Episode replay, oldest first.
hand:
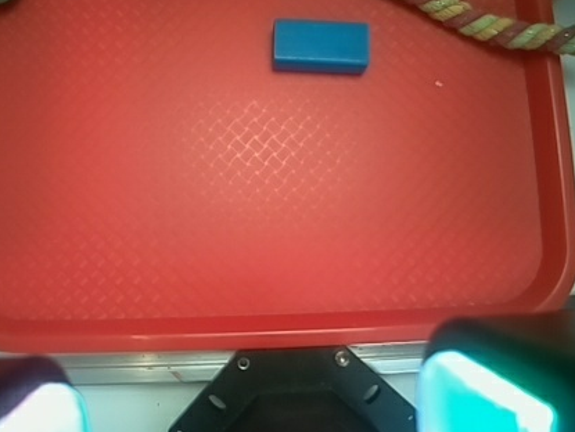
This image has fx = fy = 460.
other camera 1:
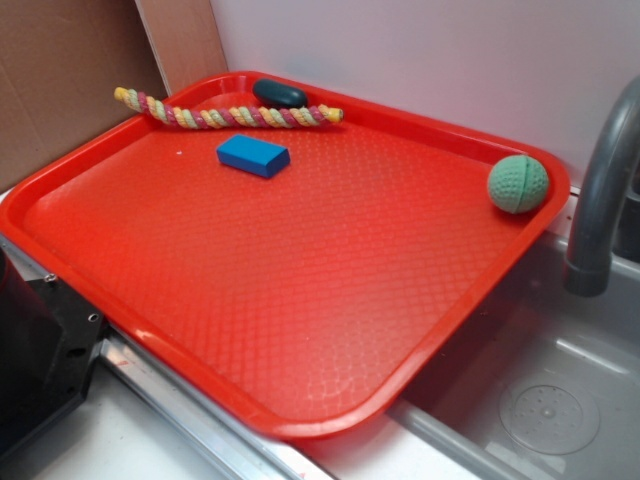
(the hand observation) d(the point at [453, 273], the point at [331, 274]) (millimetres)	83
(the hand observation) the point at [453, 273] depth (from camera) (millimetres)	314
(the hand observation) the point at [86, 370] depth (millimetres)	298
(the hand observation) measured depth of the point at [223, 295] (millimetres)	300
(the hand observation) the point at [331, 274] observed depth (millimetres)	307
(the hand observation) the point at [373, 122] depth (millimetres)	320
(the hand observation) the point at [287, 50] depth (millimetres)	306
